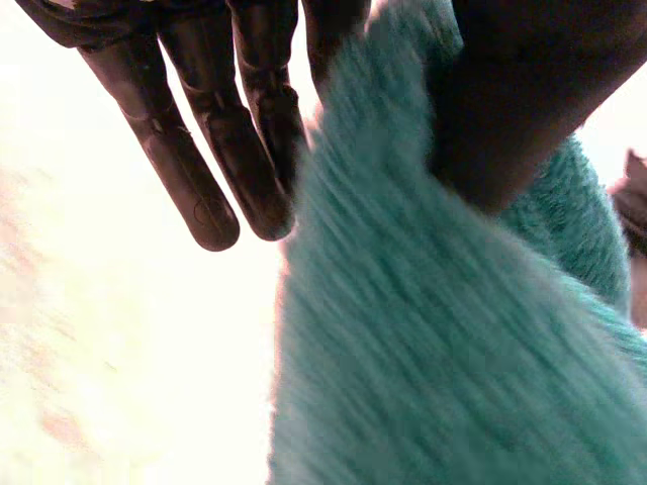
Operator: How far off is point (239,364) from whoever took this picture?
Robot: around 65.3 centimetres
Operator: how far away is point (83,72) from the camera in this shot
Robot: around 58.1 centimetres
Operator: For this image, determine the depth of point (51,72).
Robot: around 55.1 centimetres
Operator: which is deeper point (32,226) or point (226,351)
Robot: point (226,351)
Operator: How much distance separates the camera from point (213,448)?
Robot: around 55.1 centimetres
Operator: Is it more than 30 centimetres from the camera to point (33,34)?
Robot: yes
